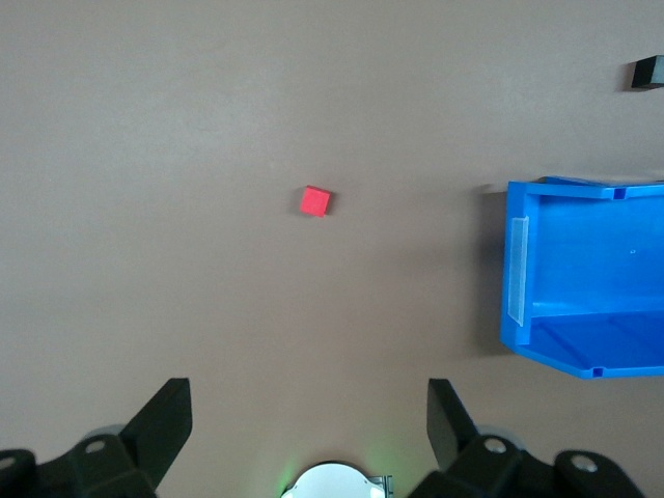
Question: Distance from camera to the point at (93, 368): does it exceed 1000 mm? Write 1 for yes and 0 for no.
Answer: 0

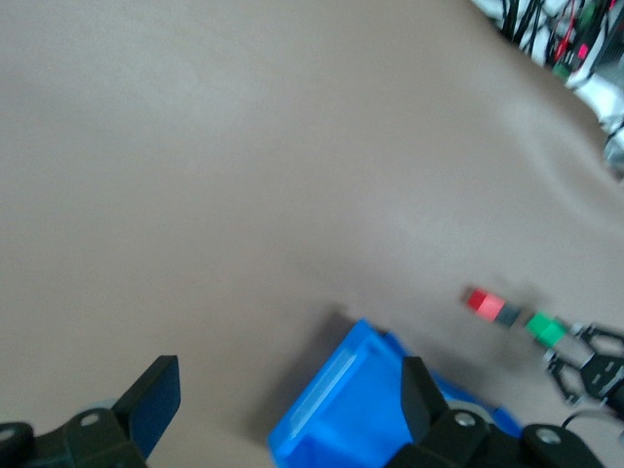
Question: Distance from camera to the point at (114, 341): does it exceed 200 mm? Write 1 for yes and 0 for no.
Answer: 1

